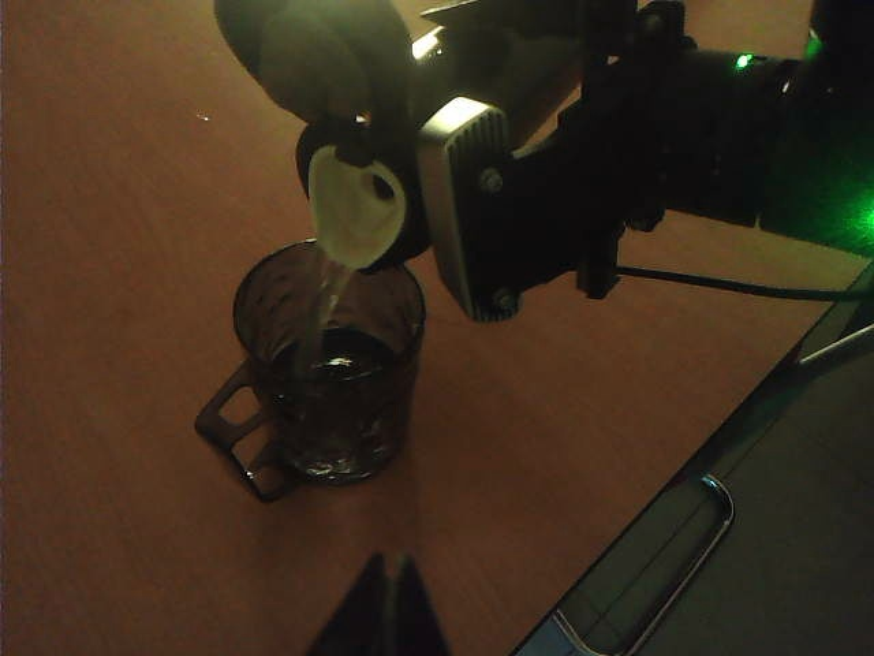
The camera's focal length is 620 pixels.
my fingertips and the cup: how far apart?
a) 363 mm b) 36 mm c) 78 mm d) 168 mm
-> d) 168 mm
